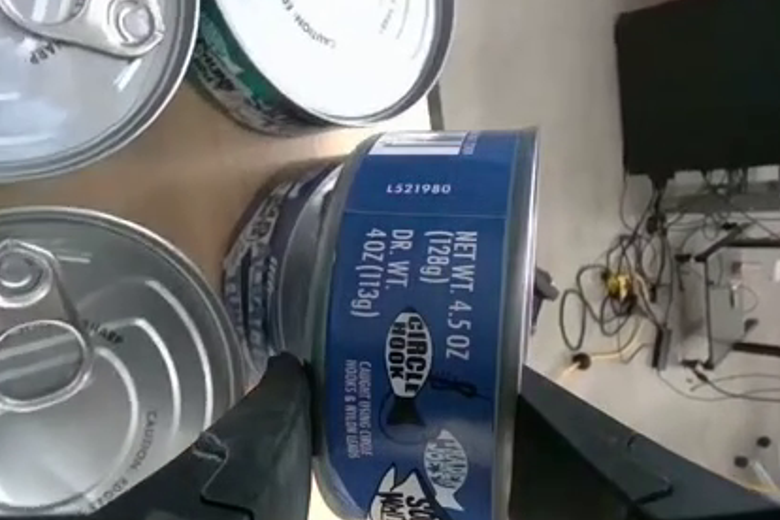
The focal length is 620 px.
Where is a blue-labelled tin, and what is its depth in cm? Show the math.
Location: (421, 300)
Opposite edges: (311, 323), (525, 342)
Span in the image = sqrt((525 - 311)^2 + (342 - 323)^2) = 215 px
Actual span: about 3.3 cm
Distance = focal length * actual span / span in the image = 620 * 3.3 / 215 = 9.5 cm
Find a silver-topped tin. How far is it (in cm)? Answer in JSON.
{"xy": [10, 370], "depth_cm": 11.4}
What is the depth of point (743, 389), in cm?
309.6
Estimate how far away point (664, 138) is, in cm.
216.8
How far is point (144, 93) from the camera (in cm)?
12.7
